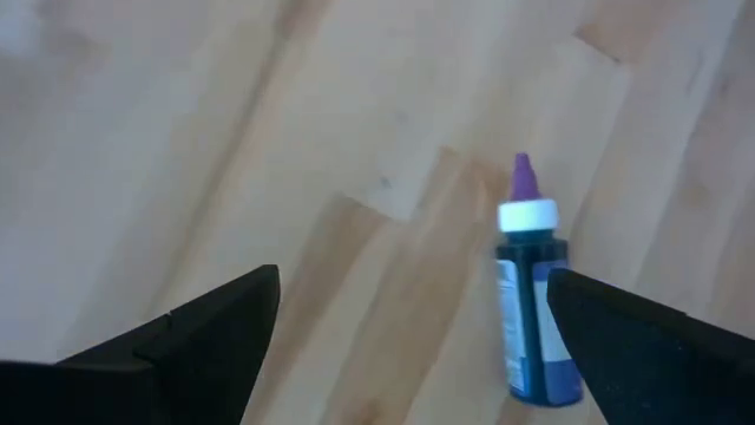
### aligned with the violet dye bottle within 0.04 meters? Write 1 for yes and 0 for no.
0

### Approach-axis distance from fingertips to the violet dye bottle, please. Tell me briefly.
Looks like 0.043 meters.

